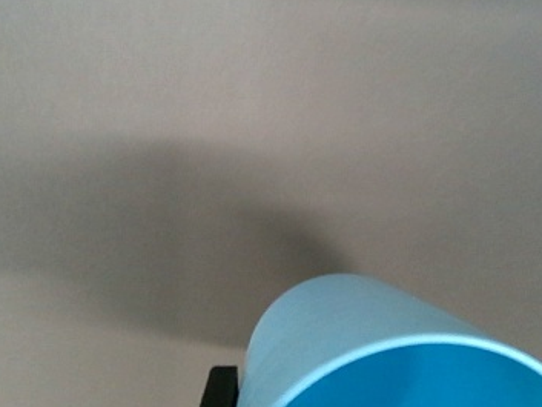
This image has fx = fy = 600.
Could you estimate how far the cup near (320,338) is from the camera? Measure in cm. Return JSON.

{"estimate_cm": 13.3}

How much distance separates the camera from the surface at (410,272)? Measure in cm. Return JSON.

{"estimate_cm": 21.2}

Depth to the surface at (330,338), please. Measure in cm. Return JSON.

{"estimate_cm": 12.9}

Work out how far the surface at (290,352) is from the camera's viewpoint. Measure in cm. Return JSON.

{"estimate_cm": 13.5}

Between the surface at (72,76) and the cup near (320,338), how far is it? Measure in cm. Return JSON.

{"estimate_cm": 10.8}

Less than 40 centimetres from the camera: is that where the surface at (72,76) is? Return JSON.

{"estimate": true}

